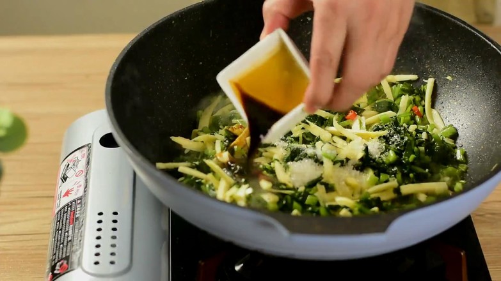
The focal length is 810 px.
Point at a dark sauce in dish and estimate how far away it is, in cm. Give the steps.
Pixel: (270, 92)
Endpoints: (248, 162), (289, 51)
Size in the image = √((289 − 248)² + (162 − 51)²) = 118 px
Actual size ≈ 8.5 cm
Depth = focal length × actual size ÷ size in the image = 810 × 8.5 ÷ 118 = 58.3 cm
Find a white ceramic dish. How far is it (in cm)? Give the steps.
Pixel: (251, 62)
Endpoints: (257, 43), (276, 140)
Size in the image = √((276 − 257)² + (140 − 43)²) = 99 px
Actual size ≈ 6.9 cm
Depth = focal length × actual size ÷ size in the image = 810 × 6.9 ÷ 99 = 56.5 cm
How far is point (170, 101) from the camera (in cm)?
61.9
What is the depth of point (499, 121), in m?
0.571
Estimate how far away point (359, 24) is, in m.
0.495
